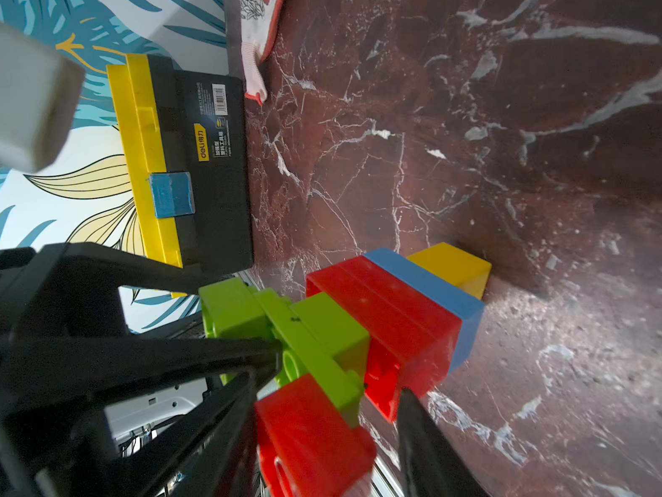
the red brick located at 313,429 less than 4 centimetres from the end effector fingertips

yes

